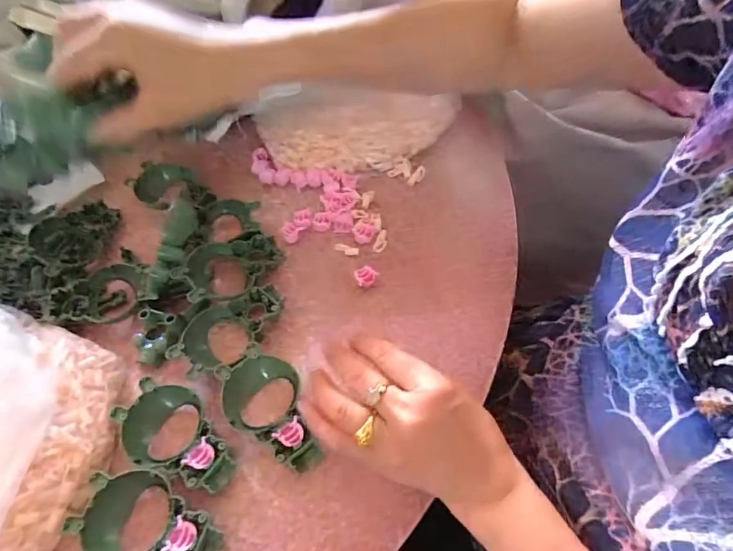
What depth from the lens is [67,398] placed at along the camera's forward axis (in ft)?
1.09

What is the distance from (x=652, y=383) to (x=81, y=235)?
51.7 centimetres

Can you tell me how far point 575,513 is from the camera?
28.4cm

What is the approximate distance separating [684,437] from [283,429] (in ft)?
0.81

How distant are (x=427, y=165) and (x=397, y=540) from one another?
372 millimetres

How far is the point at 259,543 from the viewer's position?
0.953 ft

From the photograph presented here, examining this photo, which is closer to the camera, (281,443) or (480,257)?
(281,443)

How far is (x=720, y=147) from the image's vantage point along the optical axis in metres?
0.22

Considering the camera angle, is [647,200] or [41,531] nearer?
[647,200]

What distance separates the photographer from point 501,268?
1.305 feet

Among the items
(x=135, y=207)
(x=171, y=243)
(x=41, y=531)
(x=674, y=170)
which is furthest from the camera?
(x=135, y=207)

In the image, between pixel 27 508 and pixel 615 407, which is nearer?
pixel 615 407

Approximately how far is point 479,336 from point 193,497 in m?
0.25

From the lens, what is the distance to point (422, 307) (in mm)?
380

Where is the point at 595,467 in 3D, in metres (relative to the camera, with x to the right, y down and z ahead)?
(0.142, 0.119, 0.263)

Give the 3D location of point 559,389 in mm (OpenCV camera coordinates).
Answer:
(139, 82, 306)

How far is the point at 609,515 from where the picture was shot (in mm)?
247

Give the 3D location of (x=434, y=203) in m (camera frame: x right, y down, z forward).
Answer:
(0.073, -0.078, 0.457)

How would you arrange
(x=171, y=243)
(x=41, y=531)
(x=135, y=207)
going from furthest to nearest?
(x=135, y=207) → (x=171, y=243) → (x=41, y=531)

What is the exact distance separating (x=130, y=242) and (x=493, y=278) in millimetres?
384

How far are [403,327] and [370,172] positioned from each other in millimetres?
199

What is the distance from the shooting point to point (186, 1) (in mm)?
562

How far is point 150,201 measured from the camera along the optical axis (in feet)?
1.60
